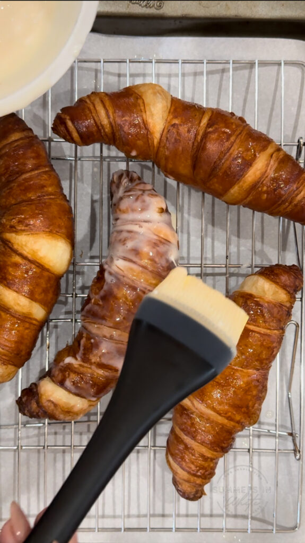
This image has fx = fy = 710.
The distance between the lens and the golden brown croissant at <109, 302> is 39.6 centimeters.
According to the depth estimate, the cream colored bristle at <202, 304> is 33.2 centimeters from the camera.
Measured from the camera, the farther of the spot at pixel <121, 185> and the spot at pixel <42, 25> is the spot at pixel <121, 185>.
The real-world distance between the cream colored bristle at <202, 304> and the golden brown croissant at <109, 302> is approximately 8.0 centimeters.
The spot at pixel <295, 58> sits 44.7 centimeters from the camera.
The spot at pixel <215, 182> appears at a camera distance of 40.4 centimeters.
